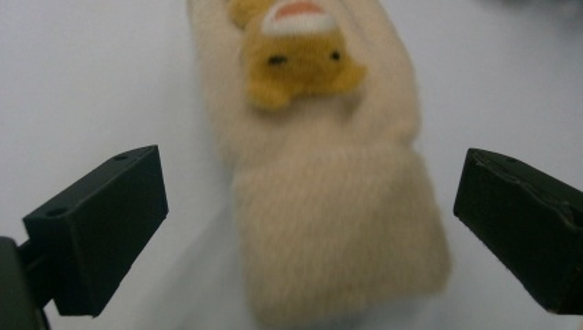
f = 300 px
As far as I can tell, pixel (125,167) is 68 mm from the camera.
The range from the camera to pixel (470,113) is 165 mm.
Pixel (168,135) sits 150 mm from the camera.
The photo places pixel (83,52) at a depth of 166 mm.
